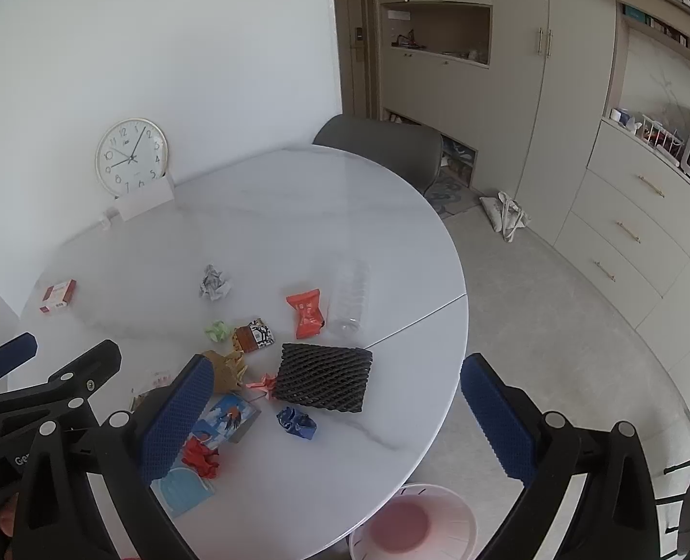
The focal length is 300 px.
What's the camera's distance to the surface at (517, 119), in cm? 140 cm
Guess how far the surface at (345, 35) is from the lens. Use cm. 207 cm
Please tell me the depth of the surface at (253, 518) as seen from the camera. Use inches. 11 in
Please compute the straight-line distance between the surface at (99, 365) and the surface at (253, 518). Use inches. 13 in
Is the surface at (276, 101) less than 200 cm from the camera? yep
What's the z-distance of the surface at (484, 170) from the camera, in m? 1.85 m
